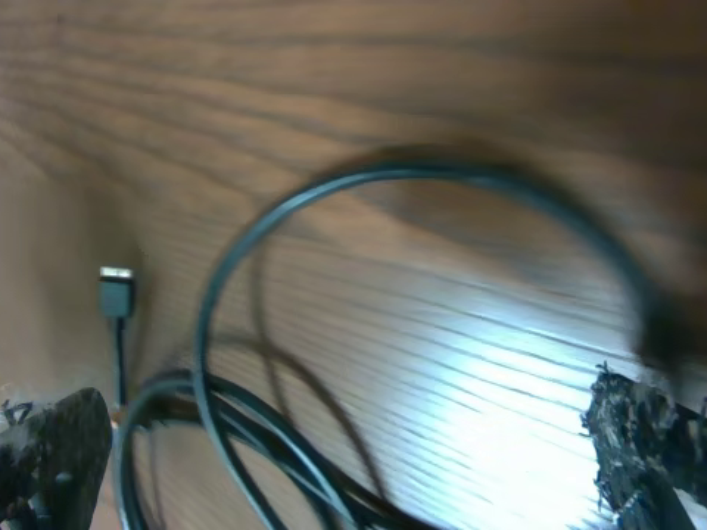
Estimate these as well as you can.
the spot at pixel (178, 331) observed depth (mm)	218
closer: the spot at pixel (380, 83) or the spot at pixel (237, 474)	spot at pixel (380, 83)
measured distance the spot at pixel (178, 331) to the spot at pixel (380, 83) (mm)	144
